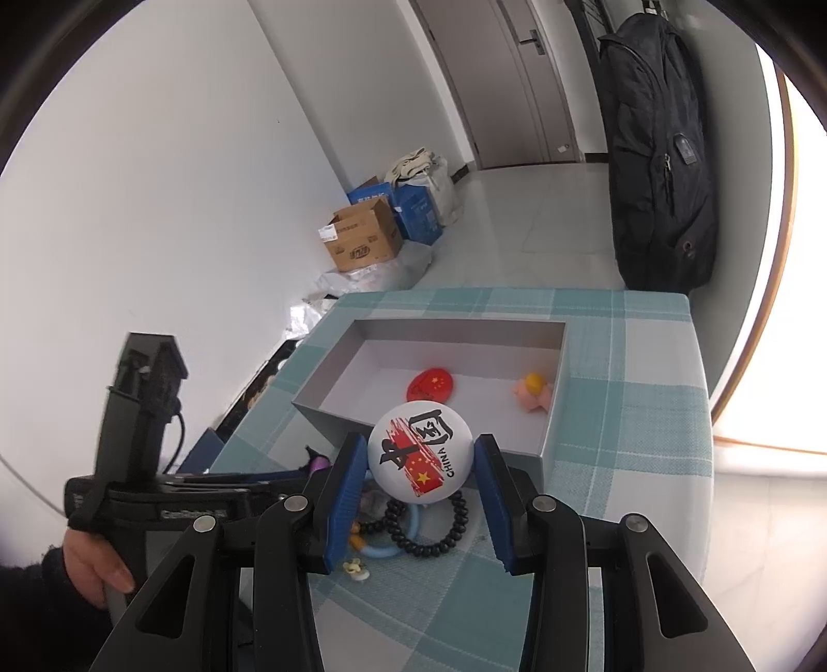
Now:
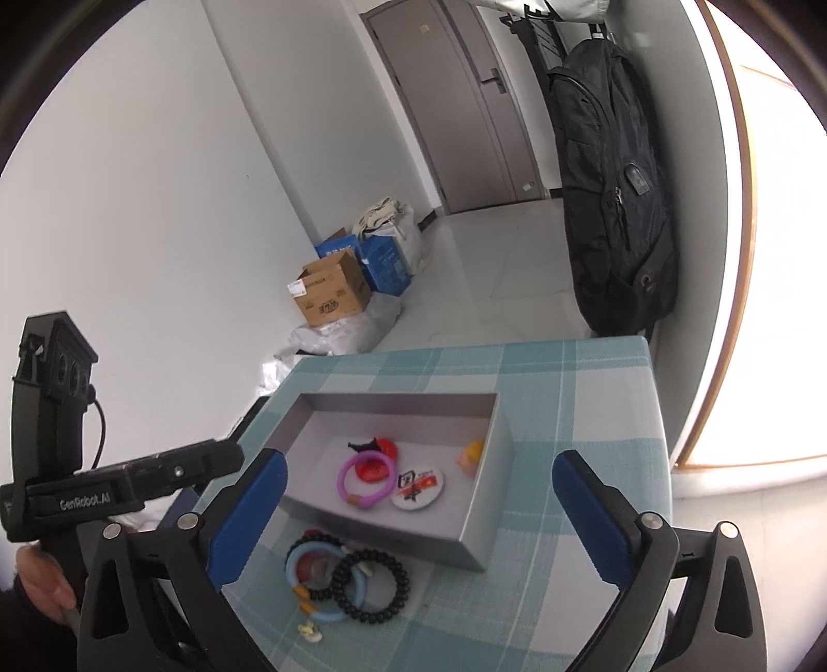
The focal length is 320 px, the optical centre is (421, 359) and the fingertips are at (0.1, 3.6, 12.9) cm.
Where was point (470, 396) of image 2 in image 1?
[537, 324]
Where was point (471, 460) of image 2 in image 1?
[530, 390]
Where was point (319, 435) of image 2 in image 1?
[369, 366]
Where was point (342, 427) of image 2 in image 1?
[393, 357]
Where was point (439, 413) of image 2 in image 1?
[501, 341]
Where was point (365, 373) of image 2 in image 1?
[413, 308]
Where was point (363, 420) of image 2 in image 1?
[416, 349]
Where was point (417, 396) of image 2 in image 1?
[479, 322]
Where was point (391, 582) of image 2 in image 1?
[449, 512]
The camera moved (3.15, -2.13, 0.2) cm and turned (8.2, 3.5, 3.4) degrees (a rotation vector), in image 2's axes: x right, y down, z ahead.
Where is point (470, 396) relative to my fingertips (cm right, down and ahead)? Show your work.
Match in image 1: (537, 324)
Lens distortion: too large to triangulate
Depth by eye ≈ 19.8 cm
Right of the camera = (x - centre x) × depth / focal length = (470 - 421) × 19.8 / 320 = 3.0 cm
Down from the camera = (y - centre y) × depth / focal length = (396 - 359) × 19.8 / 320 = 2.3 cm
Offset = (right, down, depth) - fingertips = (3.0, 2.3, 19.8) - (0.1, 3.6, 12.9) = (2.9, -1.3, 6.9) cm
If I closed now, would that point be between the fingertips? no
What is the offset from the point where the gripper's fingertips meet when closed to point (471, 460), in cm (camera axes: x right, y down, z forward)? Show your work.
Match in image 1: (530, 390)
Lens distortion: too large to triangulate
Depth by eye ≈ 20.2 cm
Right of the camera ≈ 3.3 cm
Down from the camera ≈ 6.7 cm
Offset = (right, down, depth) - fingertips = (3.3, 6.7, 20.2) - (0.1, 3.6, 12.9) = (3.2, 3.1, 7.3) cm
If I closed now, would that point be between the fingertips? no
